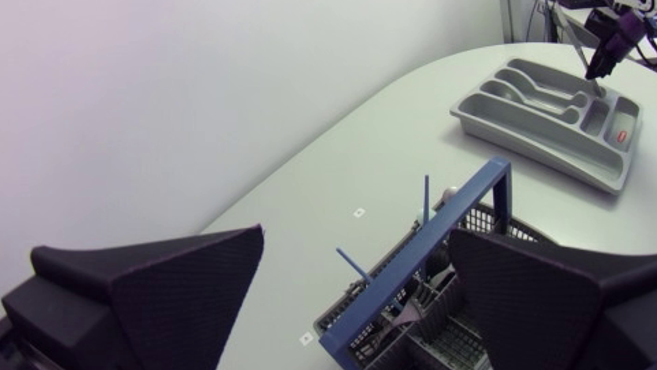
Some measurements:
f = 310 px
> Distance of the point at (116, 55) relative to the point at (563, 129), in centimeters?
81.2
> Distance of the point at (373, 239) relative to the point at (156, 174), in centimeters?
44.5
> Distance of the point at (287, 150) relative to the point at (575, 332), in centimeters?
72.2
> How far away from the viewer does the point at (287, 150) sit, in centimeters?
74.0
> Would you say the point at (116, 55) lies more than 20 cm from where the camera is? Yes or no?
yes
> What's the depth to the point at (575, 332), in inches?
1.7
